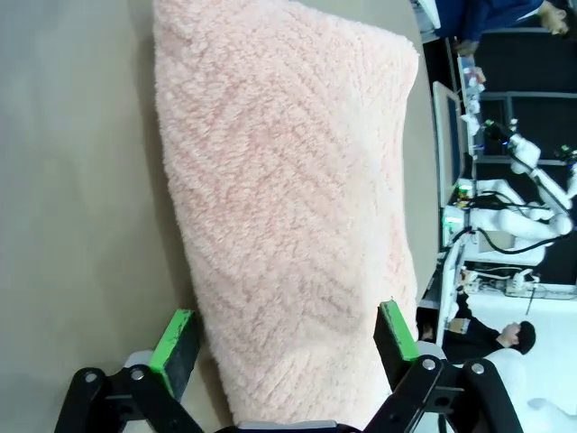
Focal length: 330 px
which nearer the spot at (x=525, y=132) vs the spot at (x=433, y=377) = The spot at (x=433, y=377).
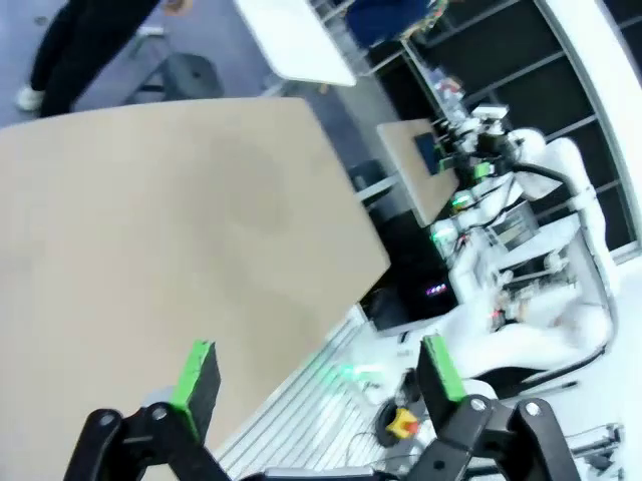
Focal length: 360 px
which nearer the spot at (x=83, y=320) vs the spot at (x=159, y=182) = The spot at (x=83, y=320).
